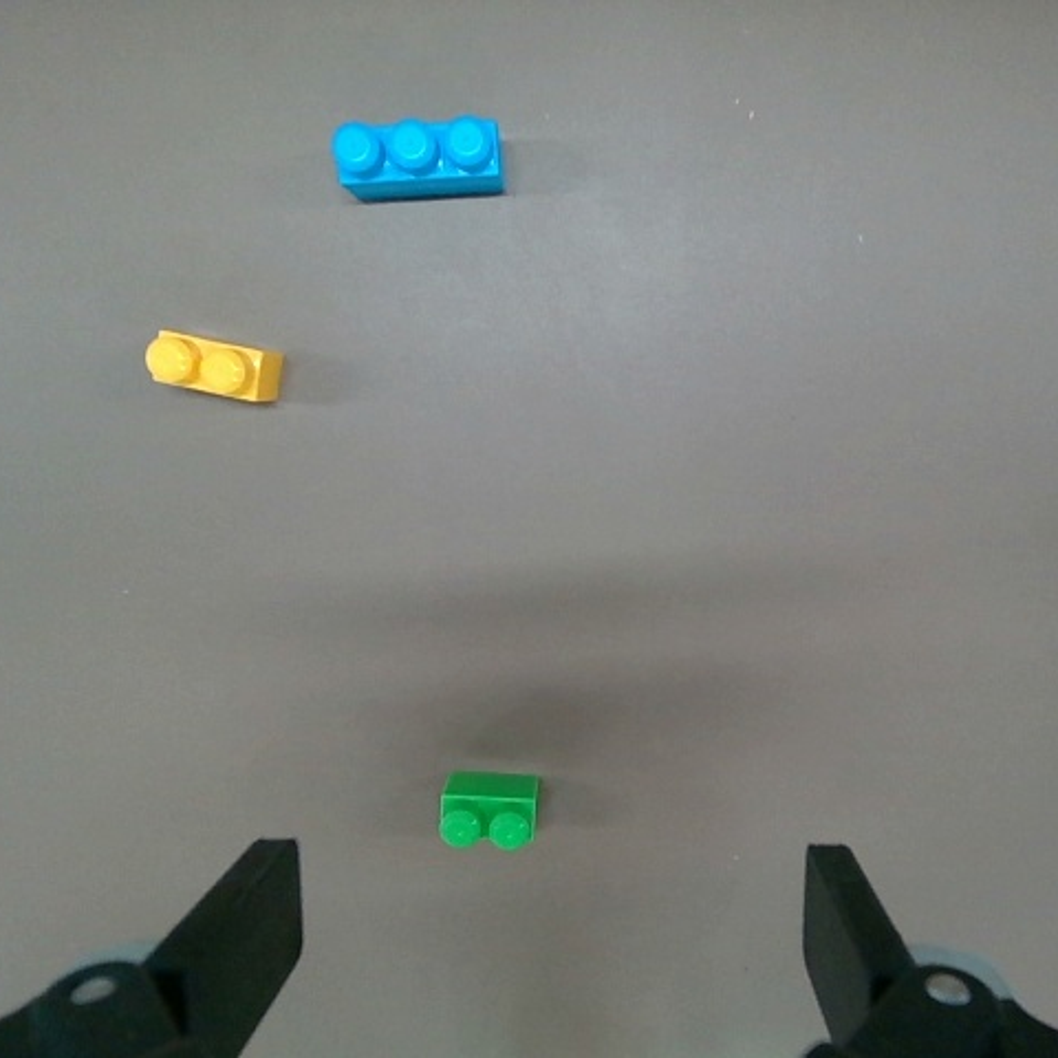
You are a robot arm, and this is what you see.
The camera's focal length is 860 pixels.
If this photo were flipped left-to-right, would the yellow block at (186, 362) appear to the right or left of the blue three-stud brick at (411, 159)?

Right.

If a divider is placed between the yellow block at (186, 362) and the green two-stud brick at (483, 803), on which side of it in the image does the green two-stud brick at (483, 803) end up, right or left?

Right.

